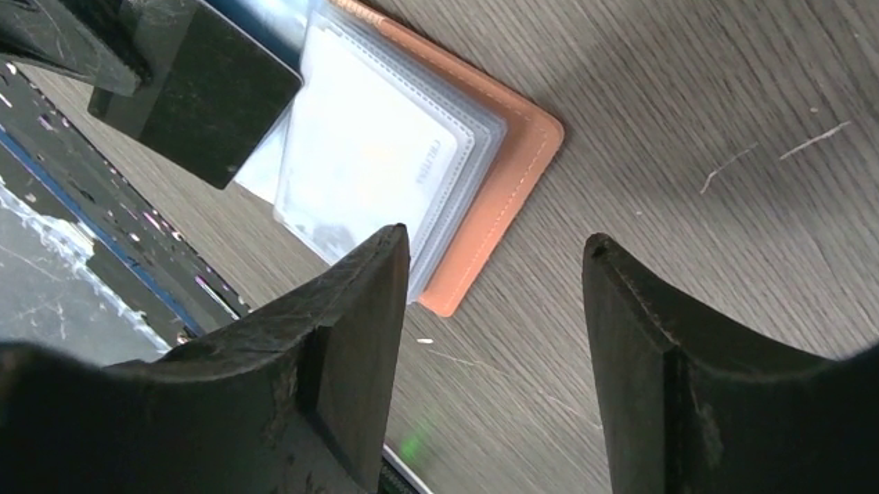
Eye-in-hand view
The off-center distance of the salmon-brown card holder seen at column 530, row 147 from the gripper centerline is 1.0 centimeters to the right.
The forward offset of the salmon-brown card holder from the gripper's fingertips along the gripper's pointing direction is 2.7 centimeters.
